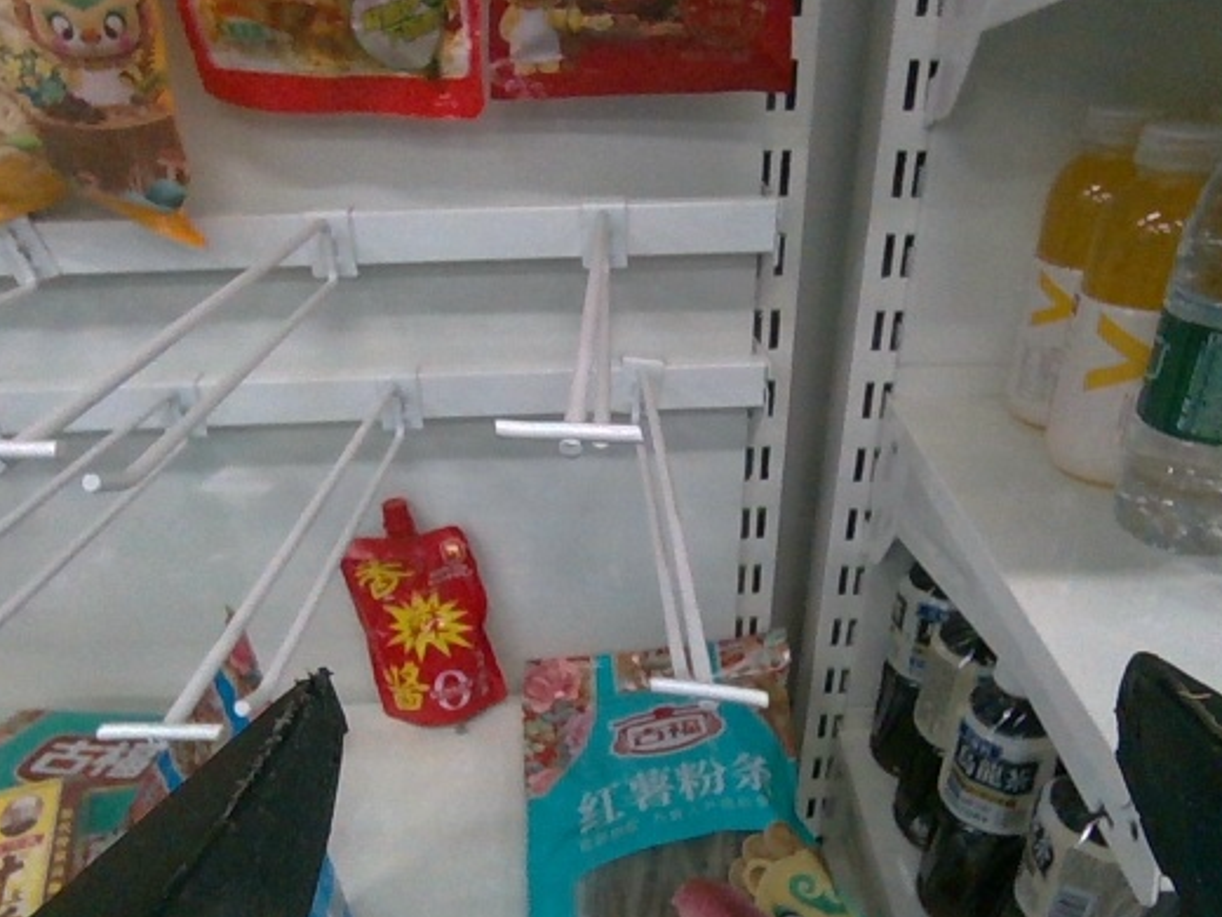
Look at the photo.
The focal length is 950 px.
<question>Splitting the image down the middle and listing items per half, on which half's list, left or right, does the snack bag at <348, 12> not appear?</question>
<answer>right</answer>
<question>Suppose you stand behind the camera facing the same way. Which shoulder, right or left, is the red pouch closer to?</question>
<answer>left</answer>
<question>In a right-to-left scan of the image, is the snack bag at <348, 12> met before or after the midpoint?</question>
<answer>after</answer>
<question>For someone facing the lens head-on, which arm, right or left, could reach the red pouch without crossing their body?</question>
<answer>right</answer>
